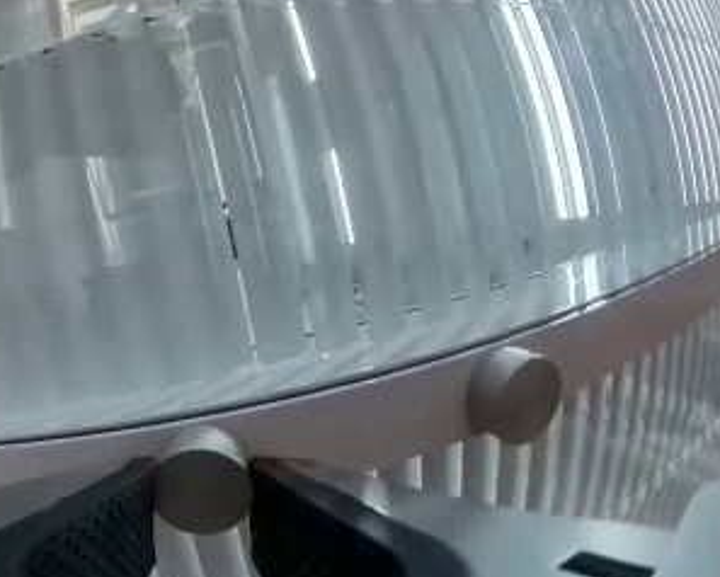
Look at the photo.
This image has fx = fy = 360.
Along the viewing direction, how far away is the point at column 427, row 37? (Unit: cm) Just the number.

13.8

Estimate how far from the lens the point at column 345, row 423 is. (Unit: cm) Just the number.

11.0

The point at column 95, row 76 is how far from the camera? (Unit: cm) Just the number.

8.9

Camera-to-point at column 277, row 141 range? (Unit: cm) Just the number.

11.6

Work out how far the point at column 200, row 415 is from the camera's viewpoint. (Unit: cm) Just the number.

10.3

